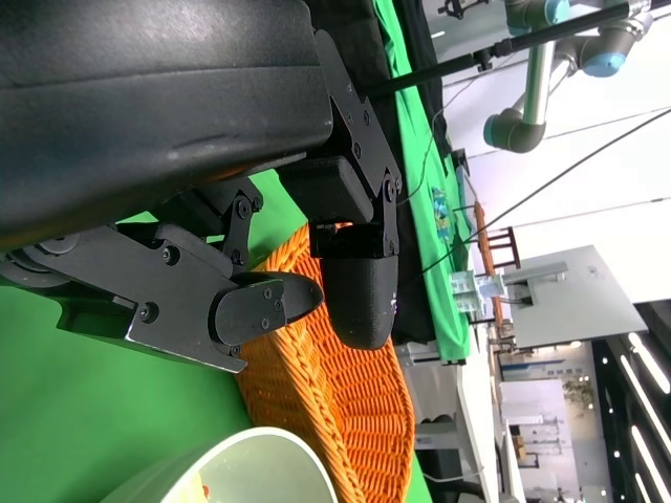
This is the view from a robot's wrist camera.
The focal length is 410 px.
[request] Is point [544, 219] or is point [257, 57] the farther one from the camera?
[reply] point [544, 219]
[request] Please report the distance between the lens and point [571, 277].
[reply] 1421 mm
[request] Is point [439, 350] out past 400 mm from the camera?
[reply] yep
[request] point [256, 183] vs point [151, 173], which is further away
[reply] point [256, 183]
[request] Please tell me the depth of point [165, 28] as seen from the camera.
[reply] 62 mm
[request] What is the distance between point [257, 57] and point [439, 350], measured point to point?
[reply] 991 mm
